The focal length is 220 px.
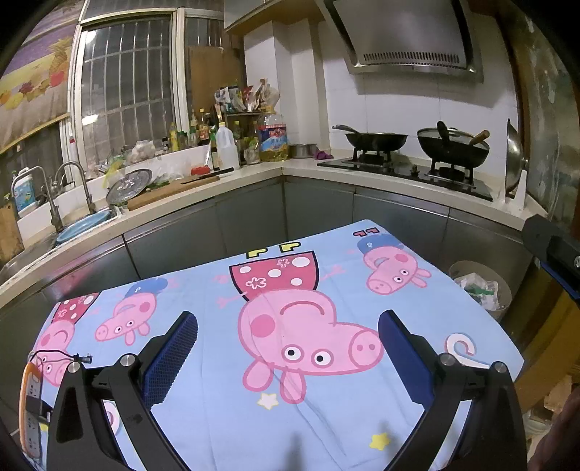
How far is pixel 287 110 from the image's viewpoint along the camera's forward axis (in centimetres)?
121.6

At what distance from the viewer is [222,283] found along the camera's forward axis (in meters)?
0.47

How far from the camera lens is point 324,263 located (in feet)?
1.65

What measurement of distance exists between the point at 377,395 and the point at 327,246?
1.265ft

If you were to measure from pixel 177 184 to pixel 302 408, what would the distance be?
93.1cm

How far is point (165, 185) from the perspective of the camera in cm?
88.5

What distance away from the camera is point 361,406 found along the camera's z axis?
0.23 metres

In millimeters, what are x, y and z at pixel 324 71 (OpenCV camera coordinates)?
(241, -1148, 1077)

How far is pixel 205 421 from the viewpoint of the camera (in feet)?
0.72

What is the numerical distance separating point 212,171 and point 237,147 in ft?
0.68

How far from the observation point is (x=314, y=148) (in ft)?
4.09

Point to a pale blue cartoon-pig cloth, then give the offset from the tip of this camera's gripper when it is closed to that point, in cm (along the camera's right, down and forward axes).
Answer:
[326, 416], offset (5.1, 18.1, 9.5)

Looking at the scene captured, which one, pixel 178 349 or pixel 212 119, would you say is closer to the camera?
pixel 178 349

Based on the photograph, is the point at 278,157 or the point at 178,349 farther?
the point at 278,157

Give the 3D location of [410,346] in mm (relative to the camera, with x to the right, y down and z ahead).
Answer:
(52, 40, 77)

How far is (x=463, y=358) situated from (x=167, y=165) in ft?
4.55

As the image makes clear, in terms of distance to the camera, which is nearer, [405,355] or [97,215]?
[405,355]

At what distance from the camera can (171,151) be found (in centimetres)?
109.8
